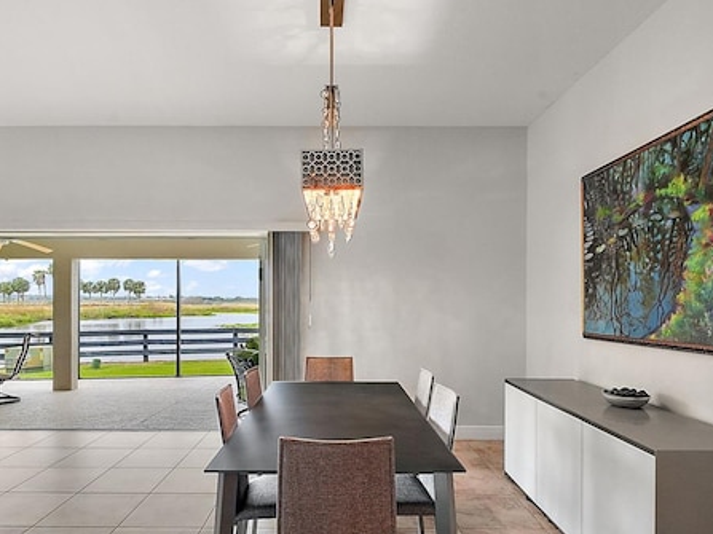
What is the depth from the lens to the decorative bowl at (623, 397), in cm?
295.9
